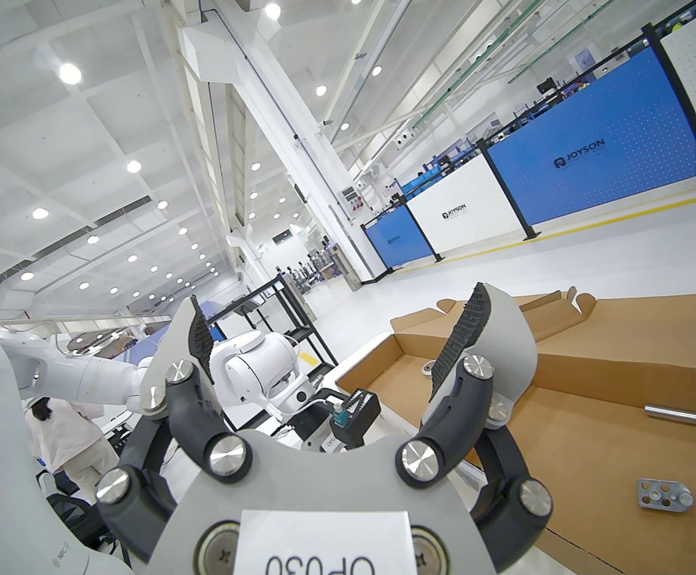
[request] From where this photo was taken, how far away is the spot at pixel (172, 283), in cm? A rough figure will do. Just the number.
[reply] 632
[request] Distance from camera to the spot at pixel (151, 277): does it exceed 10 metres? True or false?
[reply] False.
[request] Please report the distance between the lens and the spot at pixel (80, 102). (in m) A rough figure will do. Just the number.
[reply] 2.89
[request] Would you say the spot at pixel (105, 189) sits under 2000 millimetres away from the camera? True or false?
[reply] False.
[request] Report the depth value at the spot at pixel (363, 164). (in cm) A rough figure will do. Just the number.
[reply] 640
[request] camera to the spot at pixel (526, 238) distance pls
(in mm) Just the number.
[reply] 2677
